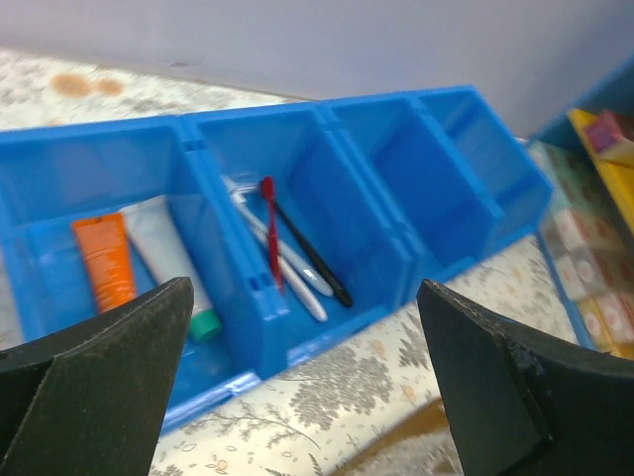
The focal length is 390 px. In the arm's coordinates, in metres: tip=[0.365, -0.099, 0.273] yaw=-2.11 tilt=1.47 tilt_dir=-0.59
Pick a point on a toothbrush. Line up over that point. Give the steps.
Toothbrush: pixel (307, 297)
Spot straight below the gripper: (208, 393)
Gap right in the image ≈ 0.096 m
Gap up in the image ≈ 0.114 m
Image right, in the arm's axes = (cos(yaw), sin(yaw)) = (cos(-2.11), sin(-2.11)) = (-0.513, -0.858)
Image up, in the arm's axes = (-sin(yaw), cos(yaw)) = (0.858, -0.513)
Move = gap right * image right + gap up * image up = 0.096 * (-0.513, -0.858) + 0.114 * (0.858, -0.513) = (0.049, -0.141) m
Goal = tip + move = (0.365, -0.099) + (0.049, -0.141) = (0.414, -0.240) m
Distance to move = sqrt(0.049^2 + (-0.141)^2) = 0.149 m
Already lined up (within 0.02 m)? 0.149 >= 0.02, so no
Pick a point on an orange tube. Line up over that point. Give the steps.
Orange tube: pixel (100, 235)
Spot straight below the gripper: (208, 393)
Gap right in the image ≈ -0.115 m
Gap up in the image ≈ 0.138 m
Image right, in the arm's axes = (cos(yaw), sin(yaw)) = (cos(-2.11), sin(-2.11)) = (-0.513, -0.858)
Image up, in the arm's axes = (-sin(yaw), cos(yaw)) = (0.858, -0.513)
Move = gap right * image right + gap up * image up = -0.115 * (-0.513, -0.858) + 0.138 * (0.858, -0.513) = (0.177, 0.028) m
Goal = tip + move = (0.365, -0.099) + (0.177, 0.028) = (0.542, -0.071) m
Distance to move = sqrt(0.177^2 + 0.028^2) = 0.179 m
Already lined up (within 0.02 m)? 0.179 >= 0.02, so no
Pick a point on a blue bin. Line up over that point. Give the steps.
Blue bin: pixel (62, 174)
Spot straight below the gripper: (208, 393)
Gap right in the image ≈ -0.150 m
Gap up in the image ≈ 0.159 m
Image right, in the arm's axes = (cos(yaw), sin(yaw)) = (cos(-2.11), sin(-2.11)) = (-0.513, -0.858)
Image up, in the arm's axes = (-sin(yaw), cos(yaw)) = (0.858, -0.513)
Move = gap right * image right + gap up * image up = -0.150 * (-0.513, -0.858) + 0.159 * (0.858, -0.513) = (0.213, 0.047) m
Goal = tip + move = (0.365, -0.099) + (0.213, 0.047) = (0.578, -0.052) m
Distance to move = sqrt(0.213^2 + 0.047^2) = 0.218 m
Already lined up (within 0.02 m)? 0.218 >= 0.02, so no
